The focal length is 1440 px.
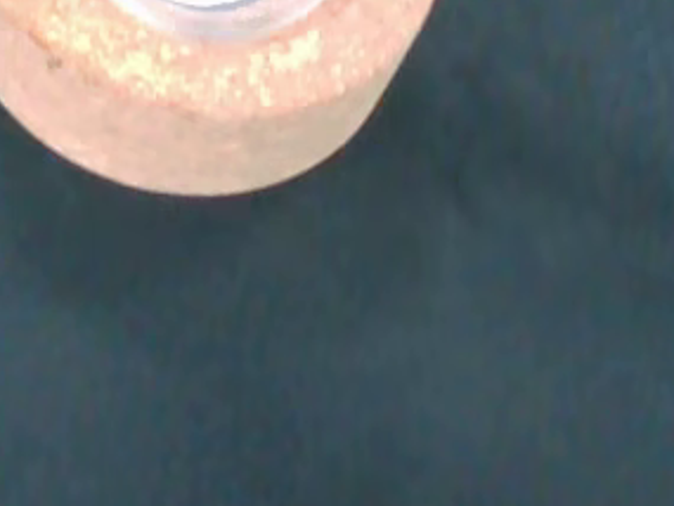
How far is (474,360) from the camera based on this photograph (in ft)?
0.798

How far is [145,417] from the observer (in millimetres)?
224

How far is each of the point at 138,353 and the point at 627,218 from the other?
0.093 metres

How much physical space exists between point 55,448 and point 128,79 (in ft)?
0.187

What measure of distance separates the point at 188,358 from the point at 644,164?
9.5cm

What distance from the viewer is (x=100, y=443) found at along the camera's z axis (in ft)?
0.725

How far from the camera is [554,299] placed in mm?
252

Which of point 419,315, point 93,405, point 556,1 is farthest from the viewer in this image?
point 556,1

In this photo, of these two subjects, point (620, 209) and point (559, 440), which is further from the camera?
point (620, 209)

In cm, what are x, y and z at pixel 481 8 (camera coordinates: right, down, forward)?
(2.7, -4.6, 27.1)

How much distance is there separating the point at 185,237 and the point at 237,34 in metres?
0.038

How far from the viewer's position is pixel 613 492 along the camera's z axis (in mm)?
241

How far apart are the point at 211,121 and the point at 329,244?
0.037 m

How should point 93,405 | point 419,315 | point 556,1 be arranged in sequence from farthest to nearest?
point 556,1 → point 419,315 → point 93,405

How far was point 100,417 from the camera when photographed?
0.222m

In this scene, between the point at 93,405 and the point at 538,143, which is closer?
the point at 93,405

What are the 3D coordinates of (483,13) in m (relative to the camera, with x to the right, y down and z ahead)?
(0.028, -0.045, 0.271)

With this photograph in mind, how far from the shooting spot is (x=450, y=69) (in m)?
0.264

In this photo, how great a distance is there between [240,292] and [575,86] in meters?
0.079

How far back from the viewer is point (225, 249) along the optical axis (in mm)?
239

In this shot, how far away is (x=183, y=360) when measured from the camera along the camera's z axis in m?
0.229

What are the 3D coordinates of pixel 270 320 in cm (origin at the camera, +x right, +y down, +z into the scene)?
(-1.1, 1.1, 23.6)
